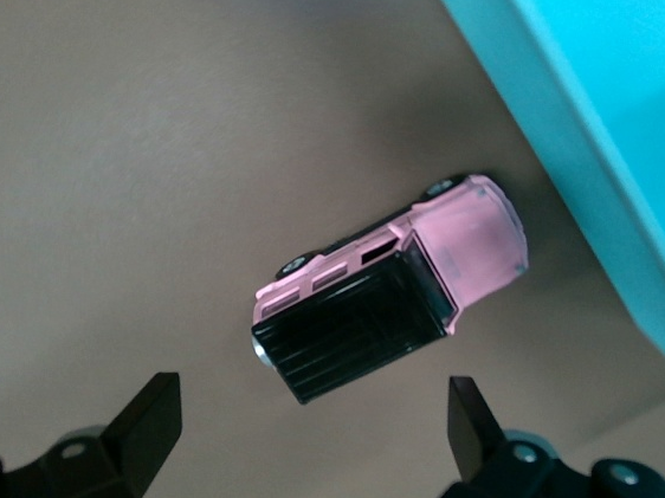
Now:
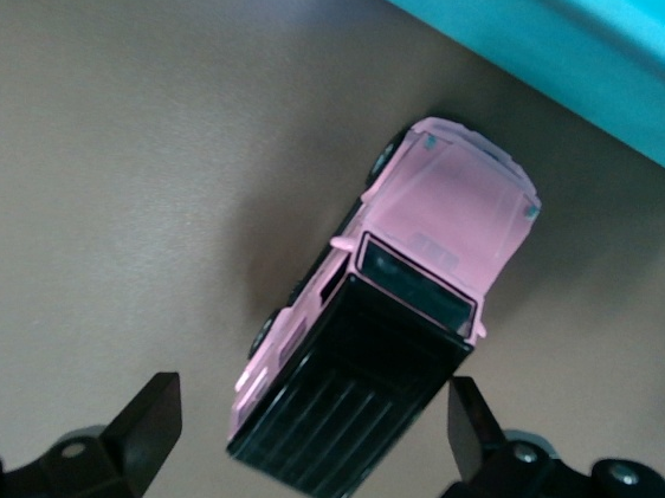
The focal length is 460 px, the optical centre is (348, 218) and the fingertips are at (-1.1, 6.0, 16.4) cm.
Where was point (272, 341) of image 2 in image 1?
[306, 272]
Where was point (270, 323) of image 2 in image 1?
[304, 260]
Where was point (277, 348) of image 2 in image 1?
[311, 278]
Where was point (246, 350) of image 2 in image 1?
[271, 273]
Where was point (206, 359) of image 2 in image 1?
[227, 267]
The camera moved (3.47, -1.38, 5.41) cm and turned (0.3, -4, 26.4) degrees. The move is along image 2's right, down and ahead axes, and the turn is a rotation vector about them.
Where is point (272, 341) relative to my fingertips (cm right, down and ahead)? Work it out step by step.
In image 1: (306, 272)
Lens distortion: small
With the camera's turn undone = (306, 272) rotated by (-0.3, 4, -26.4) degrees = (366, 280)
Shift in x = 366 - 272 = 94 px
Pixels from centre = 366 - 348 = 18 px
Depth = (focal length × move right - pixels from centre × move ahead) / shift = (460 × 3.47 - 18 × 5.41) / 94 = (1596.2 - 97.38) / 94 = 1498.82 / 94 = 15.9 cm
Right of the camera = (x - centre x) × depth / focal length = (272 - 348) × 15.9 / 460 = -2.6 cm
Down from the camera = (y - centre y) × depth / focal length = (341 - 218) × 15.9 / 460 = 4.3 cm
Offset = (right, down, depth) - fingertips = (-2.6, 4.3, 15.9) - (-1.1, 6.0, 16.4) = (-1.5, -1.7, -0.5) cm
Between the fingers? maybe
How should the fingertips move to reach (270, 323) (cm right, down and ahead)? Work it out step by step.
In image 1: (304, 260)
Lens distortion: small
With the camera's turn undone = (304, 260) rotated by (-0.3, 4, -26.4) degrees = (359, 270)
Shift in x = 359 - 270 = 89 px
Pixels from centre = 359 - 348 = 11 px
Depth = (focal length × move right - pixels from centre × move ahead) / shift = (460 × 3.47 - 11 × 5.41) / 89 = (1596.2 - 59.51) / 89 = 1536.69 / 89 = 17.3 cm
Right of the camera = (x - centre x) × depth / focal length = (270 - 348) × 17.3 / 460 = -2.9 cm
Down from the camera = (y - centre y) × depth / focal length = (323 - 218) × 17.3 / 460 = 3.9 cm
Offset = (right, down, depth) - fingertips = (-2.9, 3.9, 17.3) - (-1.1, 6.0, 16.4) = (-1.8, -2.1, 0.9) cm
Between the fingers? no
